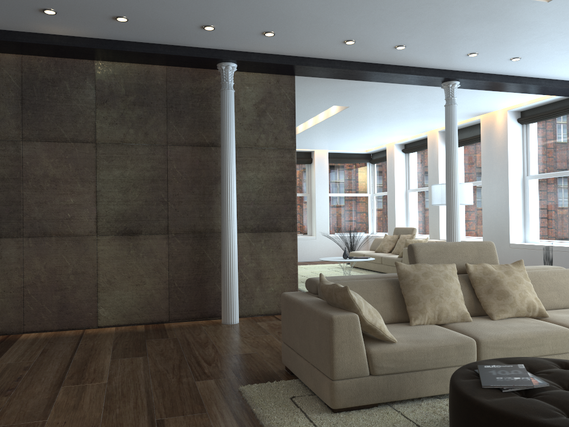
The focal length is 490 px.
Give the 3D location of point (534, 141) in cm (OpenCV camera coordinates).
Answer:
(433, -125, 855)

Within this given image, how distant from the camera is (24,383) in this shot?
11.5 ft

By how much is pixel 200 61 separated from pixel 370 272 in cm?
632

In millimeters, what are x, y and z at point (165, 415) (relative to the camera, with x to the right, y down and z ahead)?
(-703, 1192, 2908)

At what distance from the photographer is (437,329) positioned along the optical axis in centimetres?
332

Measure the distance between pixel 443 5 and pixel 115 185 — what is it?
374 cm

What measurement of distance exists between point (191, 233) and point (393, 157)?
7938 mm

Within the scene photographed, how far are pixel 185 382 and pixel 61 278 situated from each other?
2451mm

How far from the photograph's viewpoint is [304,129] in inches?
404

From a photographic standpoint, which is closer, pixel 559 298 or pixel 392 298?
pixel 392 298

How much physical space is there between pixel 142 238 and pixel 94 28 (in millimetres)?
2202

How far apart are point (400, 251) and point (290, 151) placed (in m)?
4.87

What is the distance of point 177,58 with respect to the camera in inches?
208

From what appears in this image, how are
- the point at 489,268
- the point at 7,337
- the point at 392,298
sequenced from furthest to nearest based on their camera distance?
1. the point at 7,337
2. the point at 489,268
3. the point at 392,298

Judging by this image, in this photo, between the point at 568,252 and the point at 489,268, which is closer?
the point at 489,268

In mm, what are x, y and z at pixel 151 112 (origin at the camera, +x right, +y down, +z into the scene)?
(-1492, -1130, 5523)

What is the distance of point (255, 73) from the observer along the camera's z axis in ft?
19.3

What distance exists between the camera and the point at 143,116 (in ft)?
18.0

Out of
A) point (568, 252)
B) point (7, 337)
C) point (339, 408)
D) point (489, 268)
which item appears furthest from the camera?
point (568, 252)

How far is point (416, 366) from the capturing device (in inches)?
118

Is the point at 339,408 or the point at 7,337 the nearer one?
the point at 339,408

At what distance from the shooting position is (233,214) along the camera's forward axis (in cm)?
548

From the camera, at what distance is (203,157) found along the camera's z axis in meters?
5.69
